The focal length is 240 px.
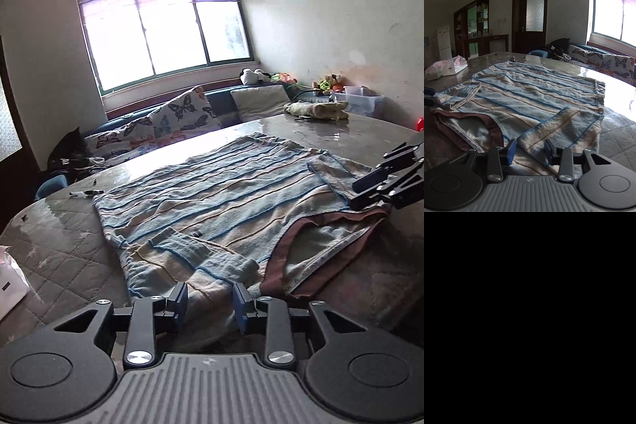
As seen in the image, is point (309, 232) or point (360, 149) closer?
point (309, 232)

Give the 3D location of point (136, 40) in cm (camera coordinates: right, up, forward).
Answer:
(-91.2, 213.6, 232.2)

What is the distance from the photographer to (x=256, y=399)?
0.042 metres

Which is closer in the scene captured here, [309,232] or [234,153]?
[309,232]

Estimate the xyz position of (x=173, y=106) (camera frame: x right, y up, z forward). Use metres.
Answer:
(-0.327, 0.923, 1.956)

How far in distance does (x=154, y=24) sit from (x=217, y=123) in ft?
5.751

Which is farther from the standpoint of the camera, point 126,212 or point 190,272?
point 126,212

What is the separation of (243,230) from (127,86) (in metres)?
2.909

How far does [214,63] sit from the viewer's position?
9.134ft

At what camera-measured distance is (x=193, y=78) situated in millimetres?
2664

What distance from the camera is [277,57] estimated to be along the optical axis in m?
2.534

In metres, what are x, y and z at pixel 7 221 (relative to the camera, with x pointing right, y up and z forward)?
(-2.215, -0.048, 1.927)

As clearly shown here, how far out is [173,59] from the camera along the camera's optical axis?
260.7 centimetres

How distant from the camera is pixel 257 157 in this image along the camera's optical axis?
1.576 feet

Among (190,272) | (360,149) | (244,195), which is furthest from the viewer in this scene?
(360,149)

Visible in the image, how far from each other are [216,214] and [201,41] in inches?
126.41

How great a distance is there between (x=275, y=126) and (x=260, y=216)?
19.77 inches

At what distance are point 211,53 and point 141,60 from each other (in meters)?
0.924

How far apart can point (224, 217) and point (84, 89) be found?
2.174 metres

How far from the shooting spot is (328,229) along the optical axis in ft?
0.811

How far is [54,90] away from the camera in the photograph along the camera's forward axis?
163.6 centimetres

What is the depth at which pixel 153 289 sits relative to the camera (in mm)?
213

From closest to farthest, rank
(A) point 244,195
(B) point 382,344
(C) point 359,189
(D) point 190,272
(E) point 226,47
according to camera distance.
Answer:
1. (B) point 382,344
2. (D) point 190,272
3. (C) point 359,189
4. (A) point 244,195
5. (E) point 226,47
